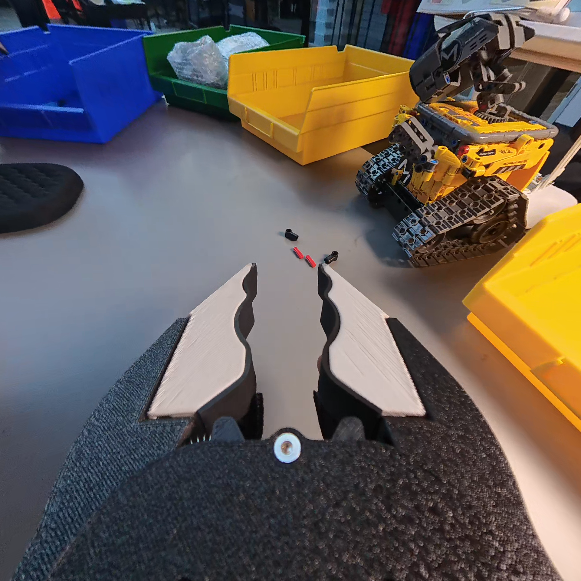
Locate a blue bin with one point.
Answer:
[72,81]

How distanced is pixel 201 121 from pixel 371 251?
1.468ft

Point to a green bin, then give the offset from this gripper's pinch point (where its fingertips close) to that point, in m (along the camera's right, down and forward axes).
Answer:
[188, 91], offset (-0.196, -0.368, 0.316)

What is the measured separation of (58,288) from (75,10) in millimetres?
2753

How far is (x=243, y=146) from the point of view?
0.424 meters

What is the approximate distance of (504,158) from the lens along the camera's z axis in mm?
196

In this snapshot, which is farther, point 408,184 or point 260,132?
point 260,132

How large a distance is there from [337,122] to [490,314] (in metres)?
0.336

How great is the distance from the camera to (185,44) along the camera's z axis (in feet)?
1.370

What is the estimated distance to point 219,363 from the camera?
0.075m

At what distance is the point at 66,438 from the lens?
0.507 ft

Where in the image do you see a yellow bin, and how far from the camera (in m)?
(314, 100), 0.315 m

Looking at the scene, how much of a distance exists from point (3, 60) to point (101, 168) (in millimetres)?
303

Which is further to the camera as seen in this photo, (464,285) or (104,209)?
(104,209)

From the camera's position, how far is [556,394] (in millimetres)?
157

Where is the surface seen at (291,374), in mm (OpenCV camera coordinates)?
(1, 64, 186)

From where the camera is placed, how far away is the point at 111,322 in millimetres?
206

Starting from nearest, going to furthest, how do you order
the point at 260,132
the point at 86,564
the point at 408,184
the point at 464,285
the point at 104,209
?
the point at 86,564 → the point at 464,285 → the point at 408,184 → the point at 104,209 → the point at 260,132

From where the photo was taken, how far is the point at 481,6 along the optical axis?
0.280 m

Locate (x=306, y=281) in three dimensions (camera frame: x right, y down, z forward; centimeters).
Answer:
(1.6, -0.9, 24.3)
